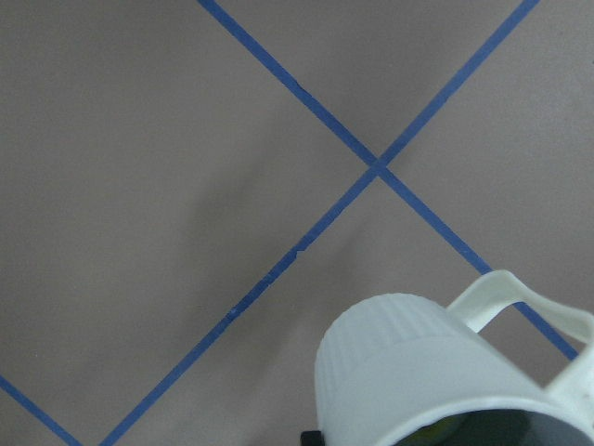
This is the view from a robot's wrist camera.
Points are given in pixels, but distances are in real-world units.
measured distance the spot at <204, 260> to the spot at <273, 217> = 7 cm.
the spot at <452, 55>-the spot at <348, 371> closer to camera = The spot at <348, 371>.
camera-to-spot at <204, 260> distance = 39 cm.
camera-to-spot at <110, 80> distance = 37 cm.
